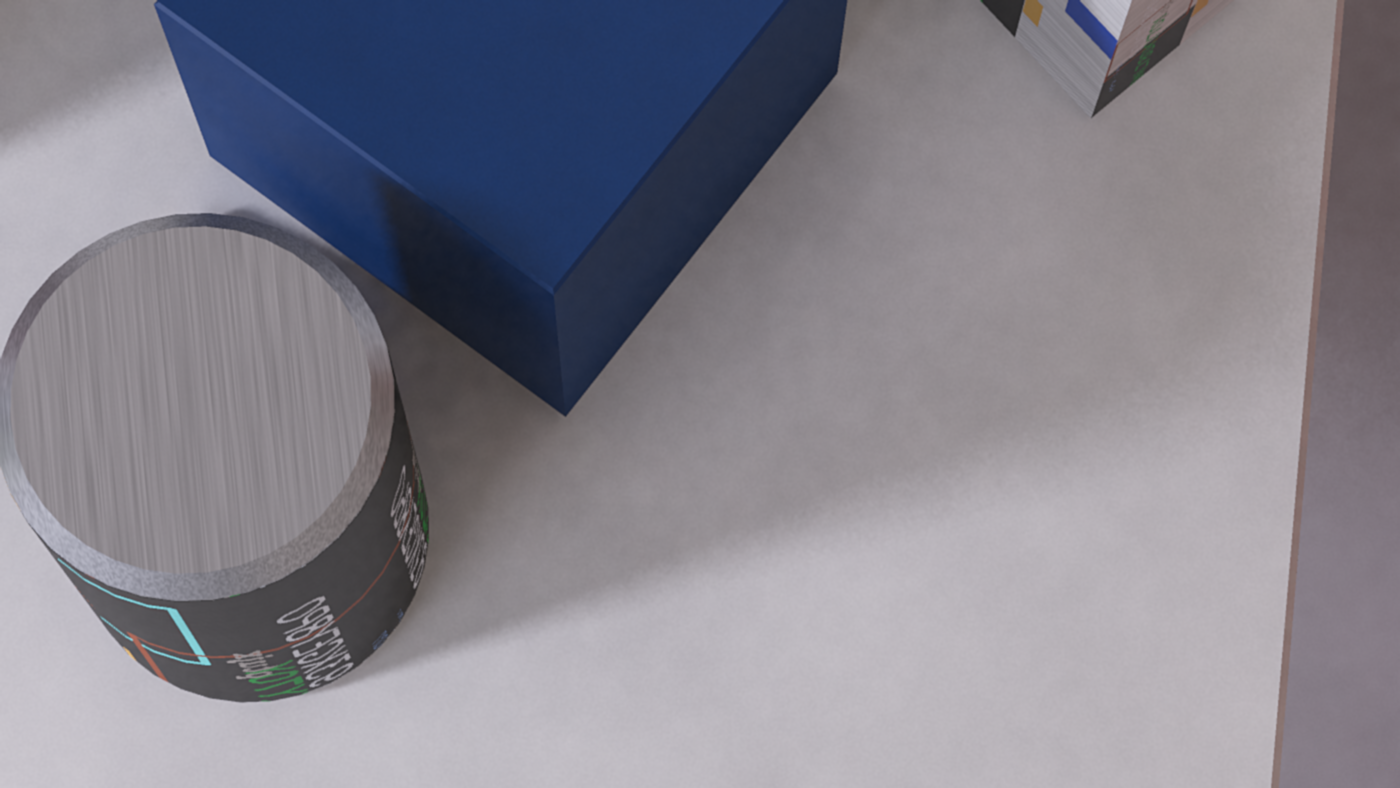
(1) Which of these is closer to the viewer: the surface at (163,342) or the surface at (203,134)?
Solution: The surface at (163,342).
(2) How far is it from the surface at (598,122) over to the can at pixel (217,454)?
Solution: 4.0 inches.
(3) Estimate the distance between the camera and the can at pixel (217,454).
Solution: 25.3 inches.
